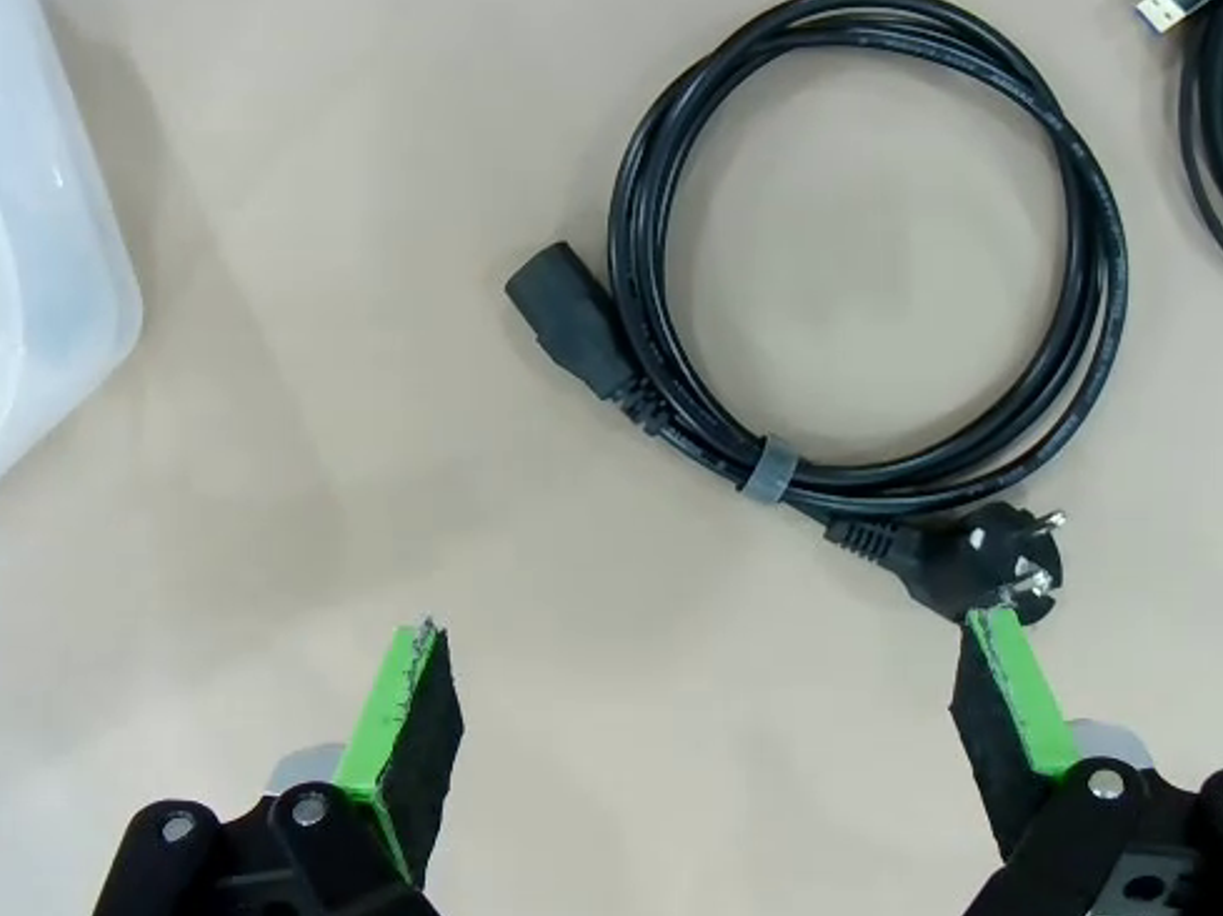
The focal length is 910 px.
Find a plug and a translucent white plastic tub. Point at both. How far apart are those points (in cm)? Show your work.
Plug: pixel (989, 559), depth ≈ 24.2 cm
Translucent white plastic tub: pixel (26, 296), depth ≈ 18.2 cm
Gap in the image plane ≈ 26.0 cm
Depth gap = 24.2 - 18.2 = 6.0 cm
Straight-line distance = sqrt(gap in the image plane^2 + depth gap^2) = sqrt(26.0^2 + 6.0^2) = 26.7 cm
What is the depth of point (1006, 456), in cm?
27.0
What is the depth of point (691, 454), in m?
0.26
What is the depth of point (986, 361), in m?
0.27
